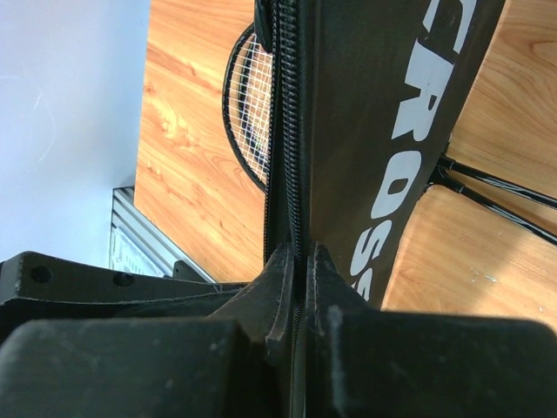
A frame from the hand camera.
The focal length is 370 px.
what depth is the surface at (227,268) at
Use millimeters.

508 millimeters

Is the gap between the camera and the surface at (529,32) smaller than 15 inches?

yes

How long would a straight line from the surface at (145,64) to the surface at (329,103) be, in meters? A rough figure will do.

0.51 meters

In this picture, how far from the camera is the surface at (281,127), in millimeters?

113 millimeters

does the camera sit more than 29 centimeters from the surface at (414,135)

no

